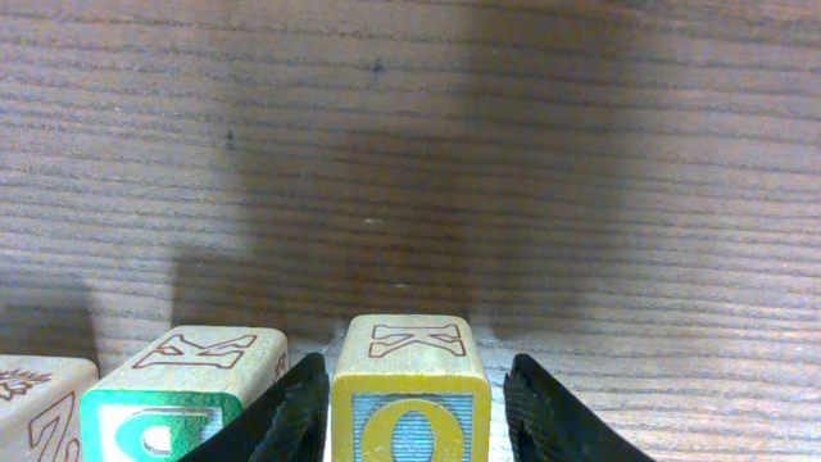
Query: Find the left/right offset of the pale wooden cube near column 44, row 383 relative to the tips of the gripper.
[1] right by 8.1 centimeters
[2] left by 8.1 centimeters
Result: 2
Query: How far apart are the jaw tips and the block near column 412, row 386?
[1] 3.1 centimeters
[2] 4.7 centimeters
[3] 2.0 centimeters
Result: 3
